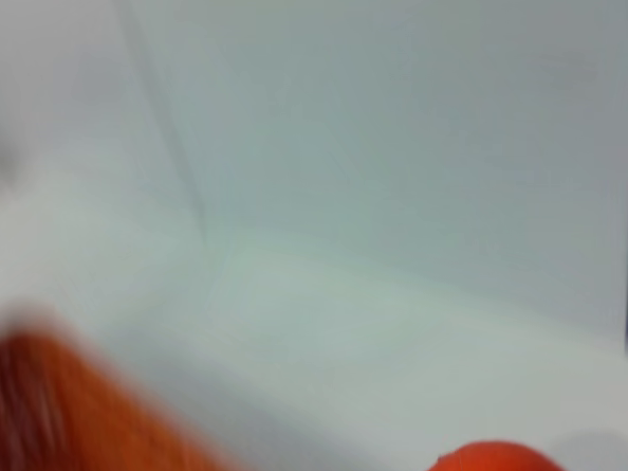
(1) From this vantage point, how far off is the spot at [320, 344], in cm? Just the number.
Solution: 49.1
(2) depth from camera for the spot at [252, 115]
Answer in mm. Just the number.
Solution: 524
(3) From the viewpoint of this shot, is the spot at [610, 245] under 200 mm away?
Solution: no
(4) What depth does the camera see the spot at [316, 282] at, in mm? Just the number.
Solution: 549
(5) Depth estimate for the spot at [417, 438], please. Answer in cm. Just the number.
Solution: 40.9
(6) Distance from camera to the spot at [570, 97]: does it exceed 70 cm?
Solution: no
